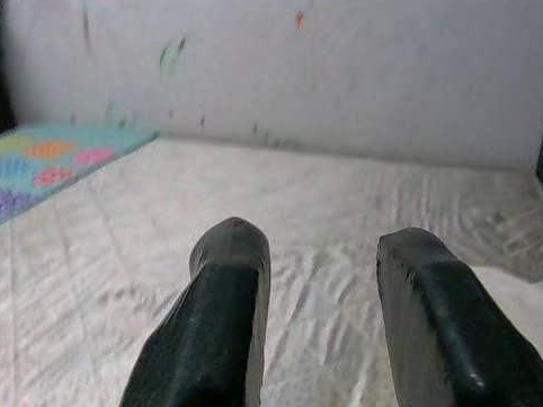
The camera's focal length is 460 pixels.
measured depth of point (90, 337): 69.9 centimeters.
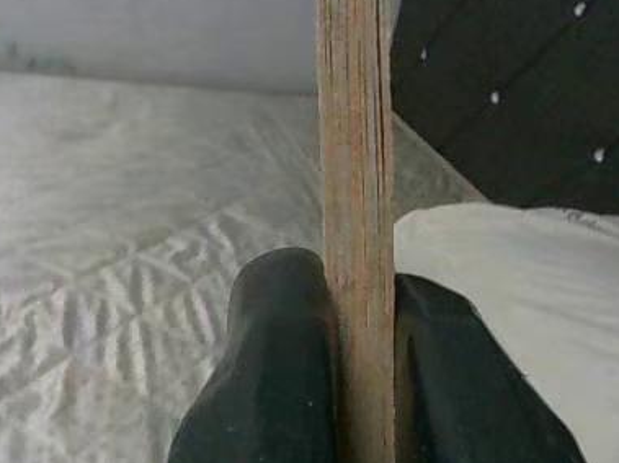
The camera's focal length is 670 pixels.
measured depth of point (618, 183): 92.8 centimeters.
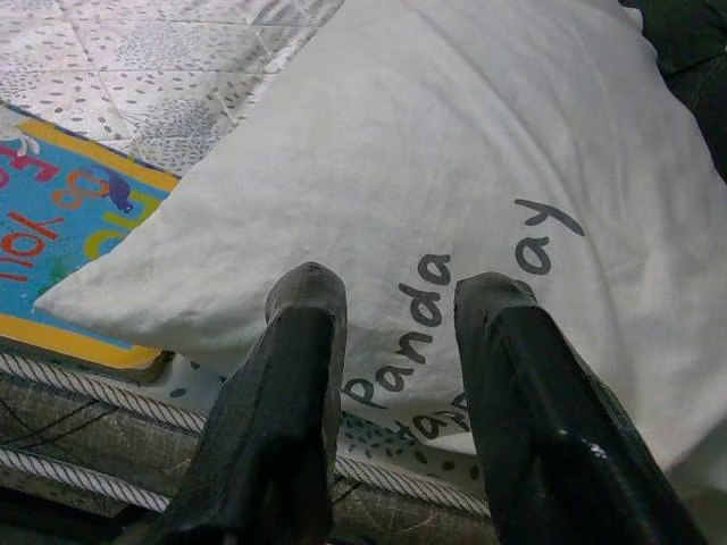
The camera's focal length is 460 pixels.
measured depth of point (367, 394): 22.7 centimeters.
